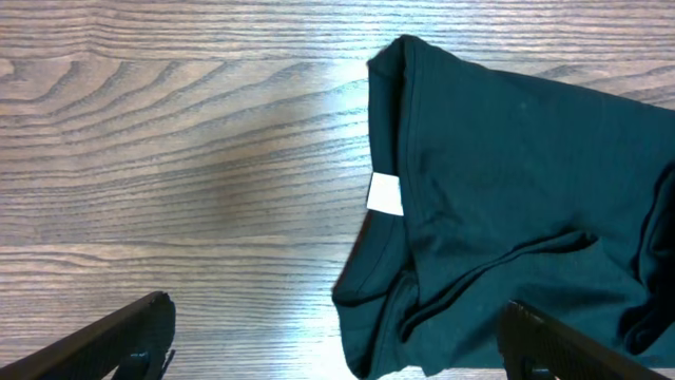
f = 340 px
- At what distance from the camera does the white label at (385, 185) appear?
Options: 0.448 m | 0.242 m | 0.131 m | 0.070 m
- 0.242 m
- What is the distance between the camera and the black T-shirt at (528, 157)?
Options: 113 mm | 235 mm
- 235 mm
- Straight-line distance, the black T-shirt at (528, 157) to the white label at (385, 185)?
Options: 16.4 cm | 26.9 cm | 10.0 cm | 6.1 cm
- 10.0 cm
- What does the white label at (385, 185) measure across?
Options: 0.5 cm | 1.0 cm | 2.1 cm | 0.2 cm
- 2.1 cm
